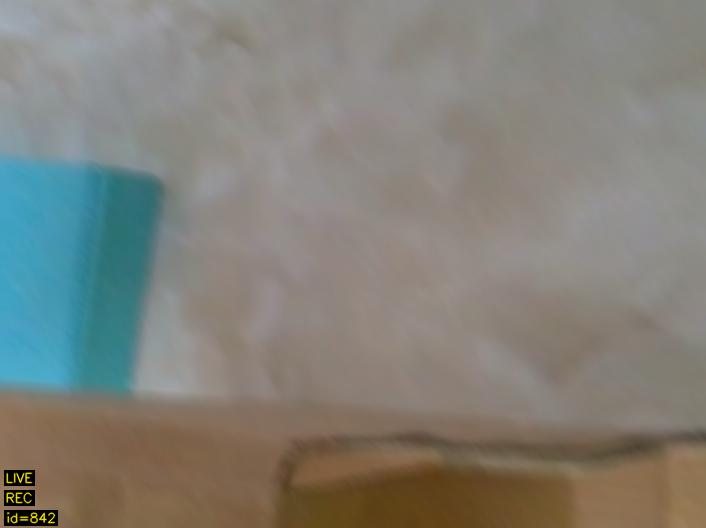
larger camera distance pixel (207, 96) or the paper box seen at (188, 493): pixel (207, 96)
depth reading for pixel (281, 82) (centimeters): 27
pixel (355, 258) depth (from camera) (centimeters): 25
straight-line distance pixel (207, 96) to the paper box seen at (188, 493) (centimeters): 24
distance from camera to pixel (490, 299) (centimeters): 22
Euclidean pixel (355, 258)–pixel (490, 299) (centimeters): 5
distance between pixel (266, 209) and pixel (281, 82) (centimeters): 5
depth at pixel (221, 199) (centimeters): 29
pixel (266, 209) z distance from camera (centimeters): 27
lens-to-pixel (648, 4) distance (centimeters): 21
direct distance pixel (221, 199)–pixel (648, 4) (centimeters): 15
